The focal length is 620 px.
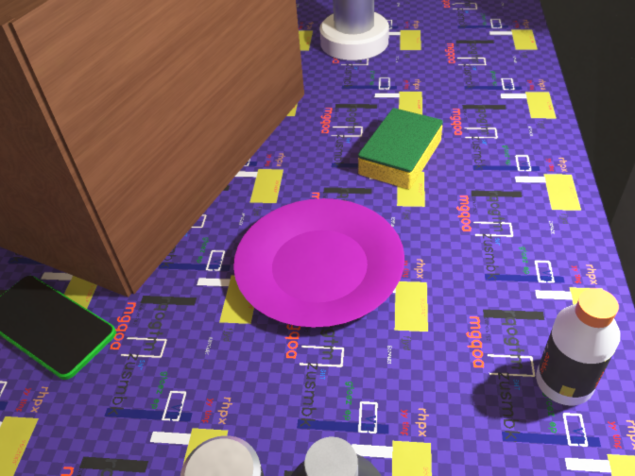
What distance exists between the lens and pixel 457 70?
0.952 m

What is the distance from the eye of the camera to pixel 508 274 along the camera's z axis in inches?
26.38

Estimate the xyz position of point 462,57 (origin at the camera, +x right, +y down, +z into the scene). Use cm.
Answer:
(23.0, -28.7, 97.7)

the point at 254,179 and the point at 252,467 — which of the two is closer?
the point at 252,467

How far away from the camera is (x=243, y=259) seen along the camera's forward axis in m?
0.690

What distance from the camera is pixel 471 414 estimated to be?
1.843 ft

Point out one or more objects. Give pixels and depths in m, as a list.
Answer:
- plate (318,263): 0.694 m
- phone (48,326): 0.652 m
- sponge (400,147): 0.777 m
- bottle (579,348): 0.503 m

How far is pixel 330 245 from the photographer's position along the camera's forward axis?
2.334 ft

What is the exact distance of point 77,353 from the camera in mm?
626

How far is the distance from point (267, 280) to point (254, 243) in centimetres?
5.3

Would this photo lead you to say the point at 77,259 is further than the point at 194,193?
No

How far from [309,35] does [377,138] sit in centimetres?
35.1

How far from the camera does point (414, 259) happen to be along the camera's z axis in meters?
0.694

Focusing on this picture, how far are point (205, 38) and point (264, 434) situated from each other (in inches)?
16.35

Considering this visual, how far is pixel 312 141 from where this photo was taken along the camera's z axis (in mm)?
853

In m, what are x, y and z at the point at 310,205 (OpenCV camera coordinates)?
(-0.009, -0.039, 0.743)

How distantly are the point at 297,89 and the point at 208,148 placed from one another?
22.5 centimetres

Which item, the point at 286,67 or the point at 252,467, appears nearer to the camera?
the point at 252,467
